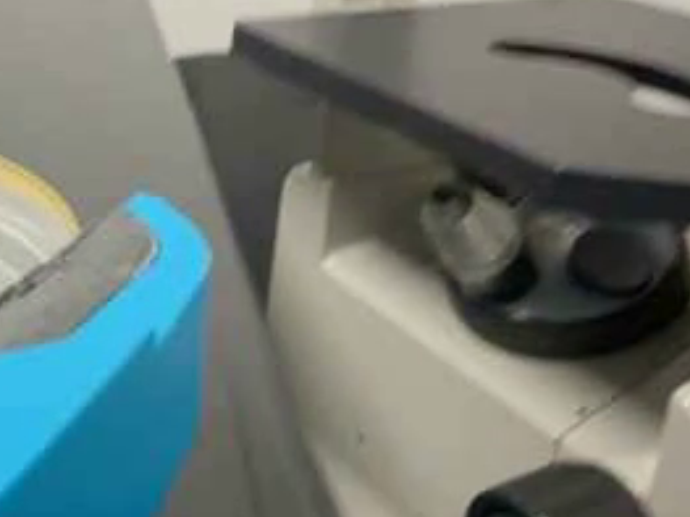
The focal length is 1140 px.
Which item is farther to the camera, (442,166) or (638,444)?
(442,166)

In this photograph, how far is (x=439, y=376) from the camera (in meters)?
0.39

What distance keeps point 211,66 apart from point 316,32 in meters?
0.65

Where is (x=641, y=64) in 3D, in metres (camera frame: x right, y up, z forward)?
(0.095, 0.064, 0.391)

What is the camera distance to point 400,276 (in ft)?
1.40

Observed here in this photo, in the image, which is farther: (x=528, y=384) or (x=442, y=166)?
(x=442, y=166)

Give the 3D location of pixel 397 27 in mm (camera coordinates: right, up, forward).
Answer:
(19, 82, 408)

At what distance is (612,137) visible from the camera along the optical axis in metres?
0.31

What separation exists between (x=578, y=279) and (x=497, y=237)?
30 millimetres

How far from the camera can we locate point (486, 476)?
37.9 centimetres

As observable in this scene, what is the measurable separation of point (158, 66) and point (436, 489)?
0.588 feet

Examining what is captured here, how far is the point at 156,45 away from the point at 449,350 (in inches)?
6.76

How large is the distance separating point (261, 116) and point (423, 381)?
52.7 cm

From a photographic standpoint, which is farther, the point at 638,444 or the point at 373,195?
the point at 373,195

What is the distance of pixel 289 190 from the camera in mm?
453

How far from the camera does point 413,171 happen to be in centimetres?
45.2

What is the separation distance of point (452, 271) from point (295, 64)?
0.08 metres

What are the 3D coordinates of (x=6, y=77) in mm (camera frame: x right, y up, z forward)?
(-122, 65, 400)

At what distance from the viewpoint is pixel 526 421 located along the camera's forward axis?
1.186 feet

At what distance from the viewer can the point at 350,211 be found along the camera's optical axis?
442mm

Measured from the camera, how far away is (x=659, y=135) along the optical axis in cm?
31.8
